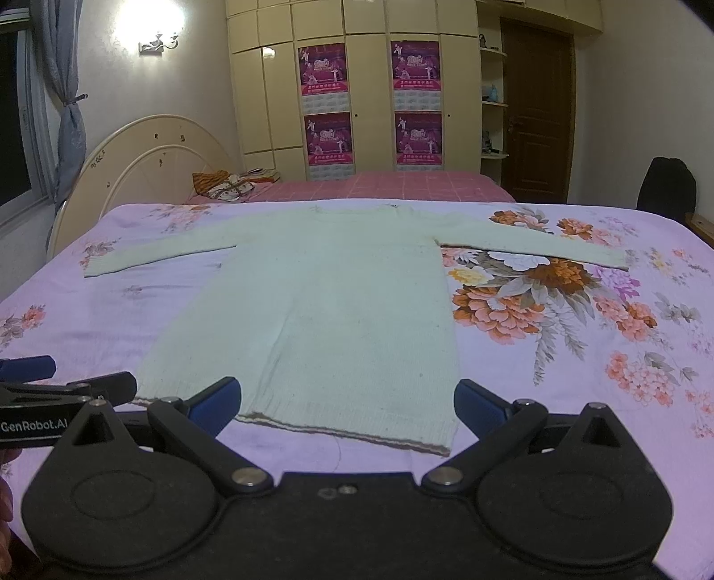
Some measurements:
* **depth of the spot at pixel (487, 100):** 2.52 meters
* **estimated 3D distance, the spot at pixel (402, 187) to the spot at pixel (586, 236):** 1.40 meters
* **the spot at pixel (586, 236)/the spot at pixel (402, 187) closer to camera:** the spot at pixel (586, 236)
* **viewer distance to the spot at pixel (140, 94):** 1.34 meters
